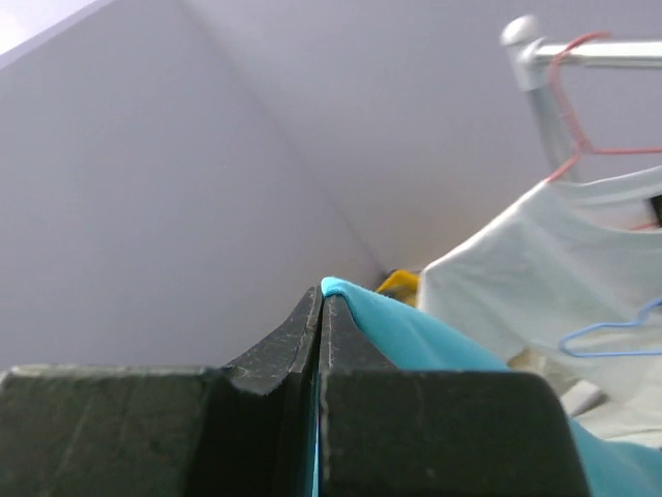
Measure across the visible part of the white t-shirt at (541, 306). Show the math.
Actual size: about 26.8 cm
Edges: (419, 306), (640, 306)
Size in the image = 640 - 419 = 221 px
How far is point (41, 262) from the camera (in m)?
0.67
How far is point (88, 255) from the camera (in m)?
0.71
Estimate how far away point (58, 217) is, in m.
0.68
